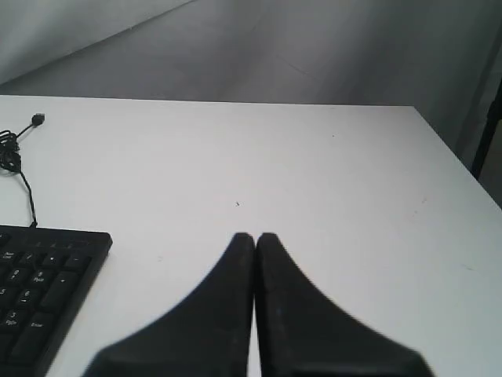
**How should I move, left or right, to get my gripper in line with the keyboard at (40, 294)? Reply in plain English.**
Left, that's it.

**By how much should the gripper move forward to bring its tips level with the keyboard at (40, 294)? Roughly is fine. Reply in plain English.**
Roughly 15 cm.

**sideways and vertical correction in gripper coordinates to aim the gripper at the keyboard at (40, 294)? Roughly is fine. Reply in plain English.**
The gripper should go 16 cm to the left and 12 cm down.

